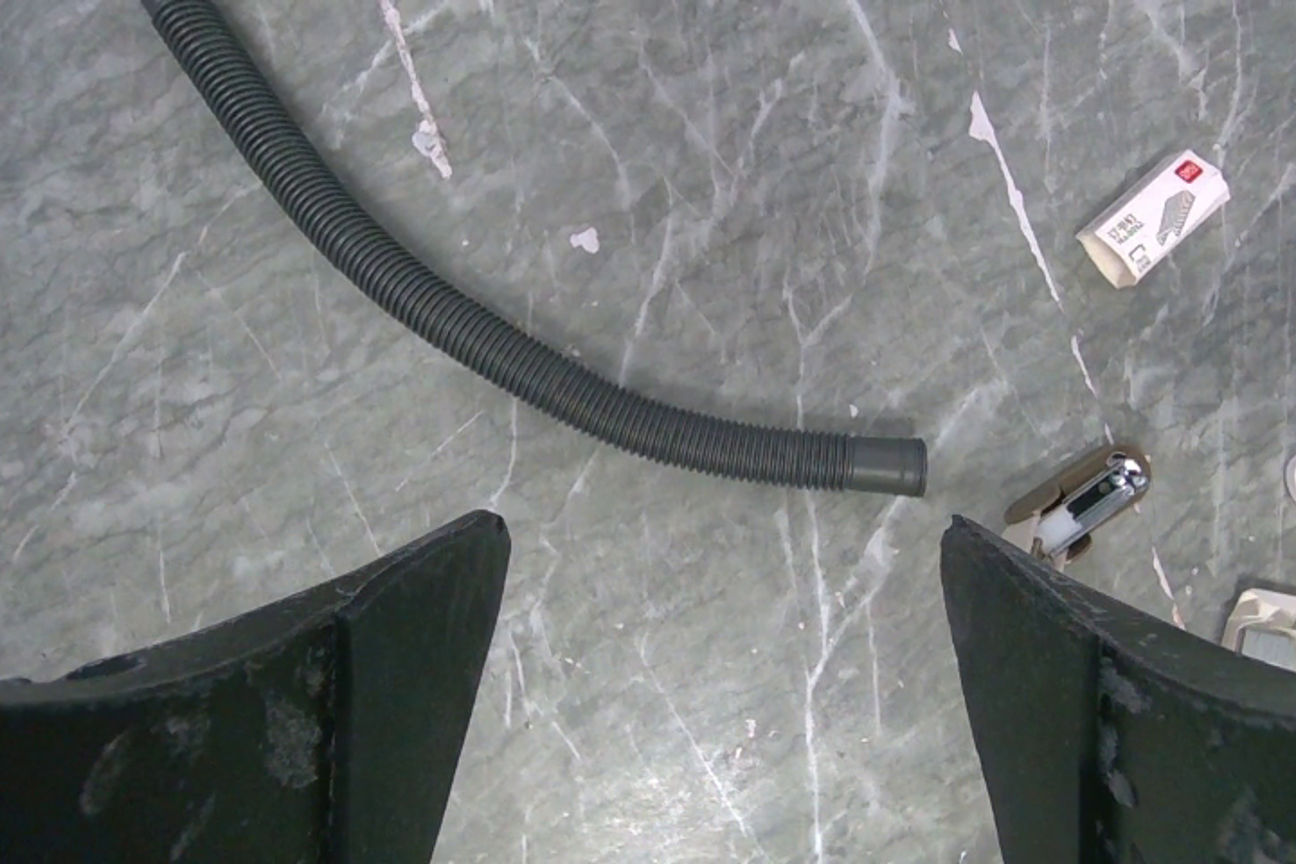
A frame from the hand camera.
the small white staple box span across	3 centimetres
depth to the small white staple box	32 centimetres
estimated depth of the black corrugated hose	32 centimetres
